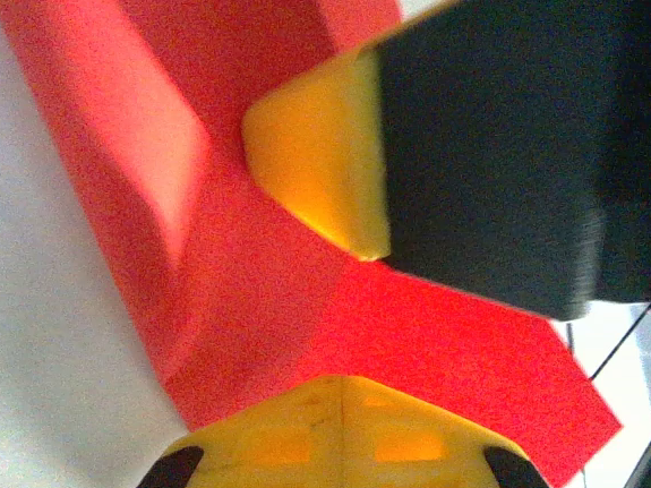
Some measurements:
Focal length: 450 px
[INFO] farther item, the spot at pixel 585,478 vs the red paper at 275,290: the spot at pixel 585,478
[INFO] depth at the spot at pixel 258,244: 10.1 centimetres
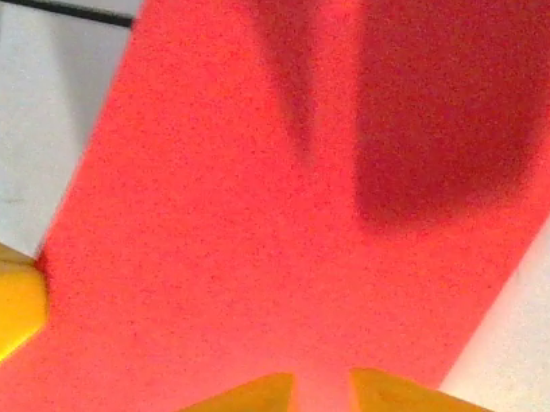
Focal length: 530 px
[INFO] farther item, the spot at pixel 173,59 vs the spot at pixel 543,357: the spot at pixel 173,59
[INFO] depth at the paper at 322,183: 11.3 centimetres
